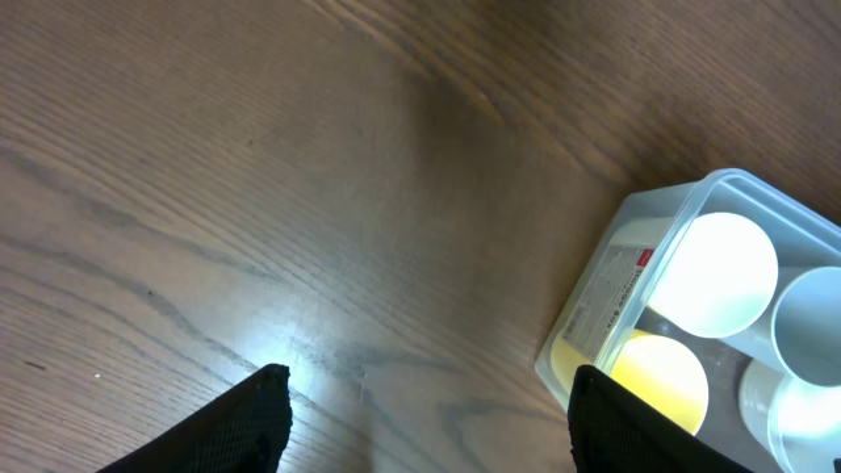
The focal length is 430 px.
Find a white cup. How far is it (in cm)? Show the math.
Pixel: (793, 339)
Edge pixels: (781, 268), (781, 371)
Apparent size = 371 - 268 = 103 px
Physical size: about 6.4 cm
Distance from the camera = focal length * physical size / apparent size = 430 * 6.4 / 103 = 26.7 cm
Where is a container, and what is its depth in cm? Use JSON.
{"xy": [623, 271], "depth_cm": 27.2}
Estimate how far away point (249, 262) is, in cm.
30.6
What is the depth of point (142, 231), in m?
0.296
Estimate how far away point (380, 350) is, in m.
0.320
